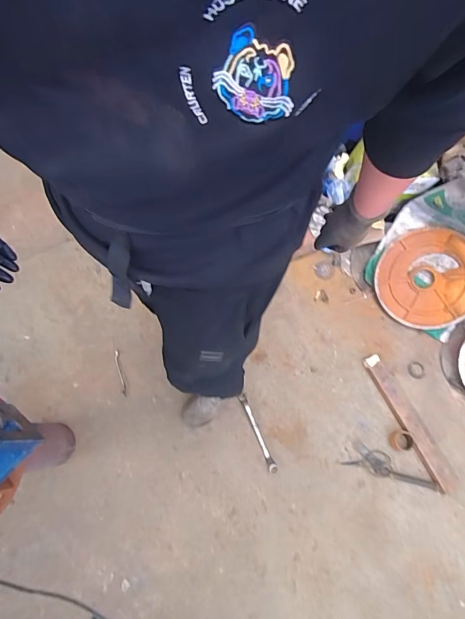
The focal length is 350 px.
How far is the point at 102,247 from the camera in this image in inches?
16.79

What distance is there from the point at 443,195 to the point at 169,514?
5.059 ft

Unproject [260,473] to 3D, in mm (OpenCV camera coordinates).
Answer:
(102, 613, 1267)

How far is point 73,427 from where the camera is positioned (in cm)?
127.3

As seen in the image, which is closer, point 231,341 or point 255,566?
point 231,341

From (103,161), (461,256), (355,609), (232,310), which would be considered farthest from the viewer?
(461,256)

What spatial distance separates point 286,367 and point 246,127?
4.136ft

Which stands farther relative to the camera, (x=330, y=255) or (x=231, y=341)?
(x=330, y=255)

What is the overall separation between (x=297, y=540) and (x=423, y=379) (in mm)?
789

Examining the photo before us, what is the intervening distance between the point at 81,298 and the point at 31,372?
353 mm

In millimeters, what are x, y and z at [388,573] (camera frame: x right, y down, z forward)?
(548, 935, 1196)

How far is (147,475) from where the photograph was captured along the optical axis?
4.066 ft

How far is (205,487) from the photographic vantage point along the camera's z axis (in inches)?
48.57

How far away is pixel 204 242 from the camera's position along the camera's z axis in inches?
15.79

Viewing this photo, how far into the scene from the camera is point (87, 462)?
48.90 inches

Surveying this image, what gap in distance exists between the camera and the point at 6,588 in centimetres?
108.6

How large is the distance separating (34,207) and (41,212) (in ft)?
0.114

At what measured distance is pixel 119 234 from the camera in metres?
0.388

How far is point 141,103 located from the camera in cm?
22.6

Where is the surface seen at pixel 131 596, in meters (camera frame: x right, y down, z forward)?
(-0.343, 0.977, 1.106)

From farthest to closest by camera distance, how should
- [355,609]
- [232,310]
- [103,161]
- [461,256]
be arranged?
[461,256] > [355,609] > [232,310] > [103,161]

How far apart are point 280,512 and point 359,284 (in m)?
0.966

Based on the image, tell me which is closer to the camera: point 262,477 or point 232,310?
point 232,310
